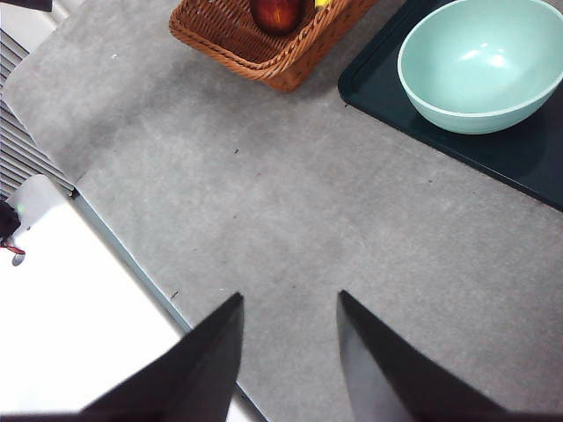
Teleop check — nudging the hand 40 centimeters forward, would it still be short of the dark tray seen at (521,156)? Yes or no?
No

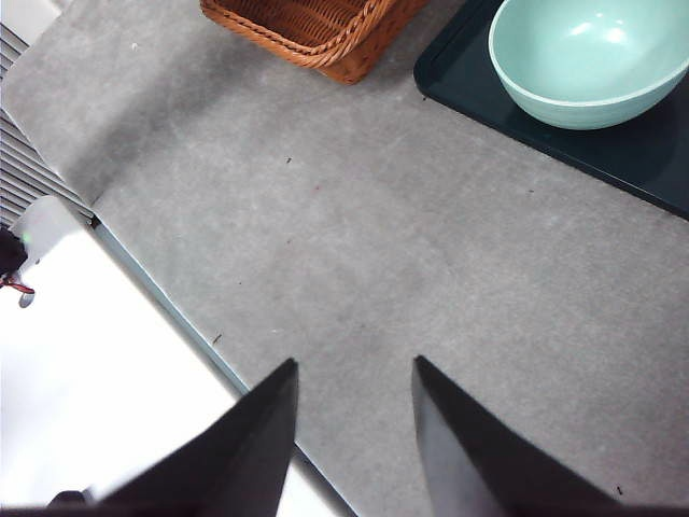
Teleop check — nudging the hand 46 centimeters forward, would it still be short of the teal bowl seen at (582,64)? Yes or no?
No

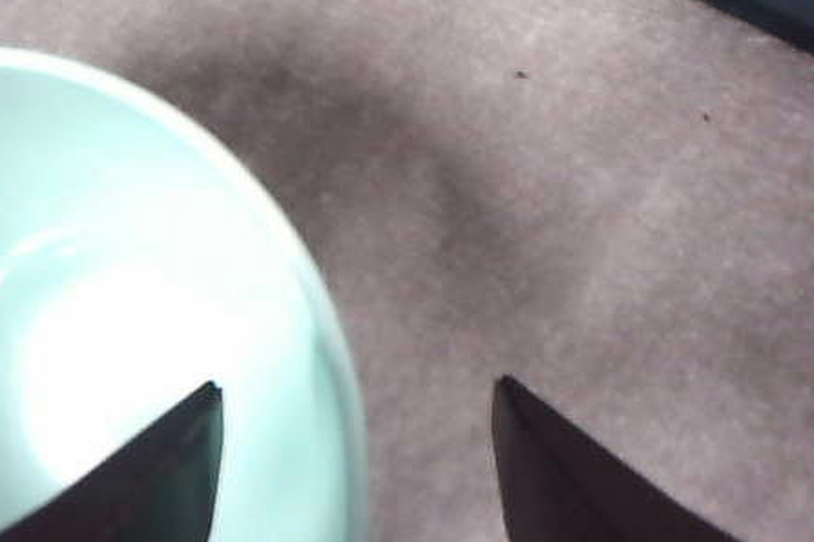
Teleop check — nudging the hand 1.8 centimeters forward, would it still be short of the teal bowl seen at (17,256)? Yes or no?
Yes

